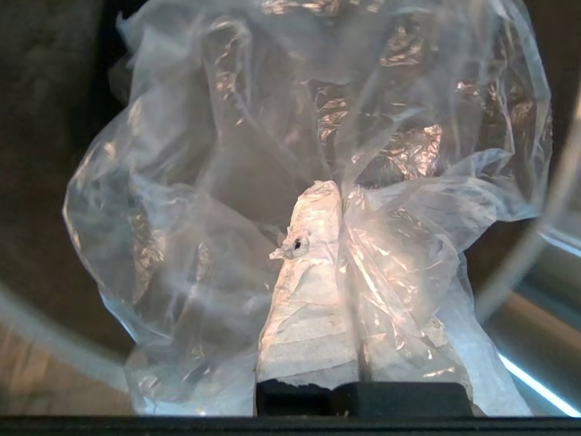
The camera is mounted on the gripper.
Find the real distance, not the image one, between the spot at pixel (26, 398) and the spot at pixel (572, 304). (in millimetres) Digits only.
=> 556
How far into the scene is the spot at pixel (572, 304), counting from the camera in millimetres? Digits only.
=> 320
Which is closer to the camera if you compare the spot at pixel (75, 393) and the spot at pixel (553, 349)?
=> spot at pixel (553, 349)
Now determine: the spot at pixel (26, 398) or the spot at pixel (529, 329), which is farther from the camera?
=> spot at pixel (26, 398)
